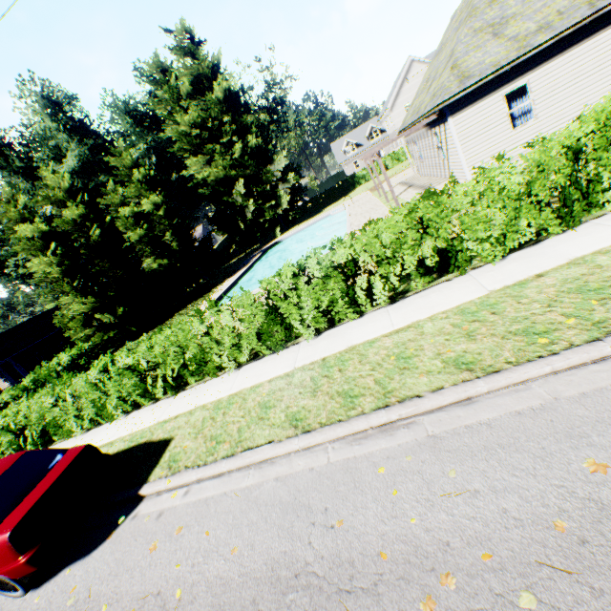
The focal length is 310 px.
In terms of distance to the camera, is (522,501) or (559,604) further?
(522,501)

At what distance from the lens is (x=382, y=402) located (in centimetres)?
434

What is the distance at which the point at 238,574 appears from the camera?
334 cm

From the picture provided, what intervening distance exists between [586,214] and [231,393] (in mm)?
8319

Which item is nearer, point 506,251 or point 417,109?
point 506,251

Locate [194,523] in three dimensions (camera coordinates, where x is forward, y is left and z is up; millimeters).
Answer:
(4305, 1567, -3074)

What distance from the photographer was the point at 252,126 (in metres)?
34.8

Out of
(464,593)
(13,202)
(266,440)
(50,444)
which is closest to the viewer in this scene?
(464,593)

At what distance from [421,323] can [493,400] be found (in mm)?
2118

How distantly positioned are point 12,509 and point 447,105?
17244 mm

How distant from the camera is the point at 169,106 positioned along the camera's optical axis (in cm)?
3566

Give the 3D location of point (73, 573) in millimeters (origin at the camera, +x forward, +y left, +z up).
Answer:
(4648, 3523, -4075)

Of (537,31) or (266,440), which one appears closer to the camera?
(266,440)

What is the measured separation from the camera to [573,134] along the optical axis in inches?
217

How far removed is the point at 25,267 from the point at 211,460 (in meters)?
45.0

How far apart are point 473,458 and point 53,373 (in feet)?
80.7

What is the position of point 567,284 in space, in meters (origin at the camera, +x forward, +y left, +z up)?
(4.52, -3.88, 0.30)

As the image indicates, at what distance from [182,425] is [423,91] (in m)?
21.5

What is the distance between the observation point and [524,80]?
1223cm

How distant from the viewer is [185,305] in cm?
2556

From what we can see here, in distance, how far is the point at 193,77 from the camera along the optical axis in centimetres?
3497

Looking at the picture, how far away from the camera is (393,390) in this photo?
4.43m

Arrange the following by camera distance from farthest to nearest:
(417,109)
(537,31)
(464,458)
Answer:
(417,109) → (537,31) → (464,458)
